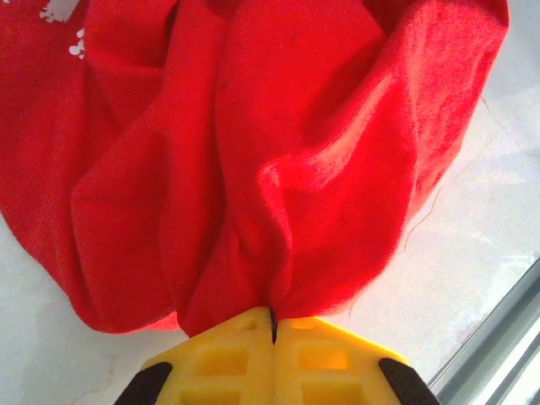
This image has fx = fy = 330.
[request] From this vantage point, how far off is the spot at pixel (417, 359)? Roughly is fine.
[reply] About 177 millimeters.
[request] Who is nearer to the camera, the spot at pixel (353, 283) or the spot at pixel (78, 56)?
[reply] The spot at pixel (353, 283) is in front.
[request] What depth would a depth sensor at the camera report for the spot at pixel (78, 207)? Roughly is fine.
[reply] 106 millimeters from the camera.
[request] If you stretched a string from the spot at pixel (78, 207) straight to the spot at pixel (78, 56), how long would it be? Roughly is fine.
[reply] About 55 millimeters, straight-line.
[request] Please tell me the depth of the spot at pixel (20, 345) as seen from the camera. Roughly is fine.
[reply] Approximately 107 millimeters.
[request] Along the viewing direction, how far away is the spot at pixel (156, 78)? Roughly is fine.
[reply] 114 millimeters or so.
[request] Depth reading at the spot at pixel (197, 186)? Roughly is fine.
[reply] Looks like 99 millimeters.
